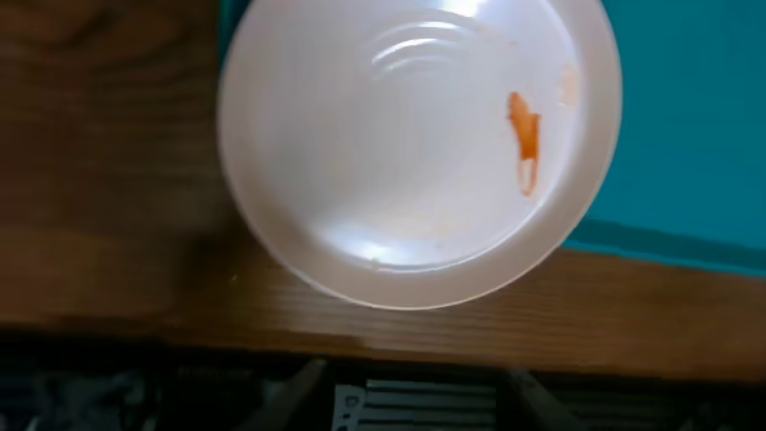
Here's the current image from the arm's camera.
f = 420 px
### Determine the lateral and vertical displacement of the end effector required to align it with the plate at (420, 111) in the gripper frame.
Right by 0 centimeters, then up by 4 centimeters.

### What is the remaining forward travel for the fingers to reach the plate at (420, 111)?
Approximately 14 centimeters.

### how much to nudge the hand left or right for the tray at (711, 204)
Right by 20 centimeters.

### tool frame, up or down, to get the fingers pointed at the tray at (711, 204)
Down.

